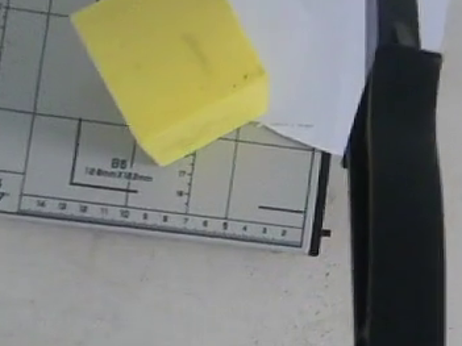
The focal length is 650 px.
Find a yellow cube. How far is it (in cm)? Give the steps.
Pixel: (171, 51)
Edges: (112, 94), (240, 26)
Size in the image = √((240 - 112)² + (94 - 26)²) = 145 px
Physical size ≈ 6.0 cm
Depth = focal length × physical size / size in the image = 650 × 6.0 / 145 = 26.9 cm
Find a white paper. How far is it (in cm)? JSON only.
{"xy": [300, 3], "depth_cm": 33.6}
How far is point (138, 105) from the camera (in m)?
0.268
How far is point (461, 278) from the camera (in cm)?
37.5
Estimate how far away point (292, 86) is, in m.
0.334
